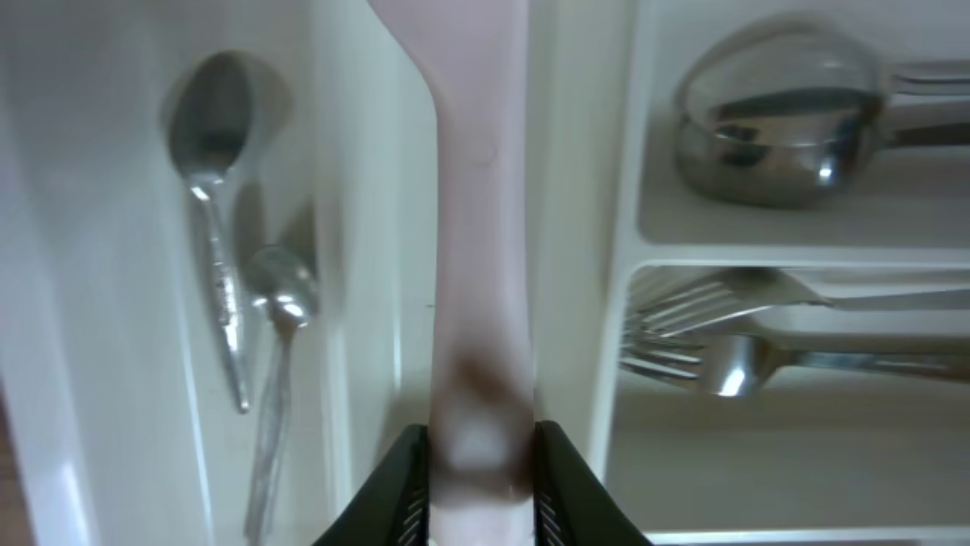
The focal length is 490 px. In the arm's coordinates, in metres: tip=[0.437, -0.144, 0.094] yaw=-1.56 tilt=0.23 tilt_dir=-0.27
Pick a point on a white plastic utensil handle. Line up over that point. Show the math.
White plastic utensil handle: at (479, 495)
Where the gripper would land: (482, 448)
Offset right in the image ≈ -0.001 m
Offset up in the image ≈ -0.006 m
Image right, in the arm's axes = (cos(yaw), sin(yaw)) = (cos(-1.56), sin(-1.56)) = (0.011, -1.000)
Image up, in the arm's axes = (-sin(yaw), cos(yaw)) = (1.000, 0.011)
Move = offset right * image right + offset up * image up = -0.001 * (0.011, -1.000) + (-0.006) * (1.000, 0.011) = (-0.006, 0.001) m
Target = tip + move = (0.437, -0.144) + (-0.006, 0.001) = (0.431, -0.143) m
Length of the move = sqrt((-0.006)^2 + 0.001^2) = 0.006 m
Lined up before the move (within 0.02 m)? 0.006 < 0.02, so yes
